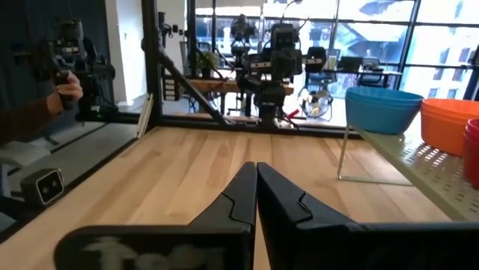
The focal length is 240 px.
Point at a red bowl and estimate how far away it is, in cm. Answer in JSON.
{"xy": [471, 145], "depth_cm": 24.2}
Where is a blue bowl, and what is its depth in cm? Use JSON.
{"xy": [383, 119], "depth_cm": 38.2}
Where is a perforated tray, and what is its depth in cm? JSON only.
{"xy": [429, 168], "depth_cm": 28.1}
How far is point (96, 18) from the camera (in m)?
3.307
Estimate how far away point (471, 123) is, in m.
0.255
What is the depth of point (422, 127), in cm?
36.0
